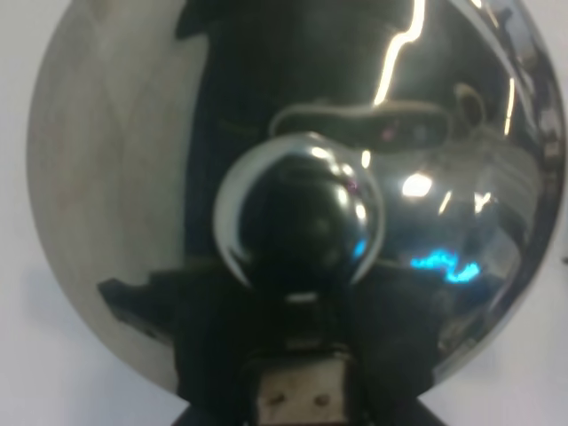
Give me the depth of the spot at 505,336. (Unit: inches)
8.8 inches
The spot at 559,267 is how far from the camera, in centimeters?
21.7 centimeters
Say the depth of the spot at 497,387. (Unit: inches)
8.9 inches
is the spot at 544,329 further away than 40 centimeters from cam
No
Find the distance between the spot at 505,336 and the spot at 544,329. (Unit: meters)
0.015 meters
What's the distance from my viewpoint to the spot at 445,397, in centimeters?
23.3 centimeters
